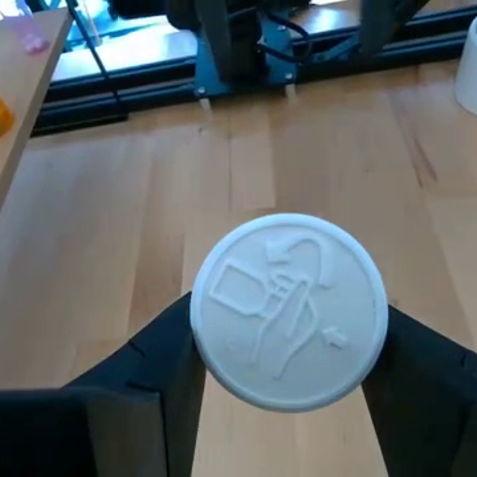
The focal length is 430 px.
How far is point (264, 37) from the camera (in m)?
0.503
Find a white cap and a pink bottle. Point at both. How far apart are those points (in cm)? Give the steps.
White cap: pixel (288, 305), depth ≈ 8.1 cm
Pink bottle: pixel (35, 39), depth ≈ 37.6 cm
Difference in the image plane ≈ 27.4 cm
Depth difference = 37.6 − 8.1 = 29.5 cm
Distance = √(difference in the image plane² + depth difference²) = √(27.4² + 29.5²) = 40.3 cm
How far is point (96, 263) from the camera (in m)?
0.424
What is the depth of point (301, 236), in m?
0.083
